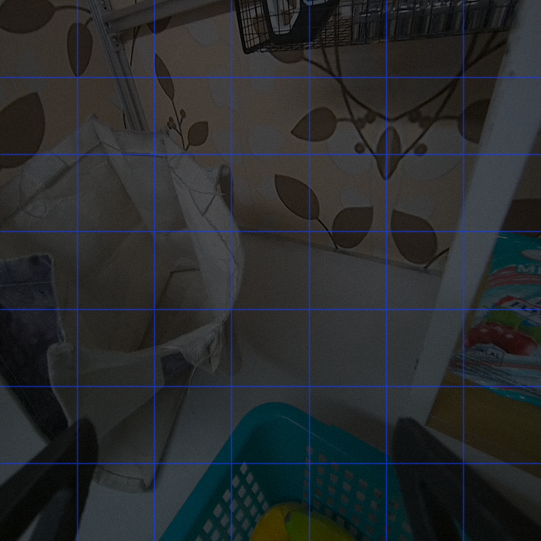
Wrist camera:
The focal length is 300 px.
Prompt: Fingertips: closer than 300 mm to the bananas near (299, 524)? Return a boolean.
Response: true

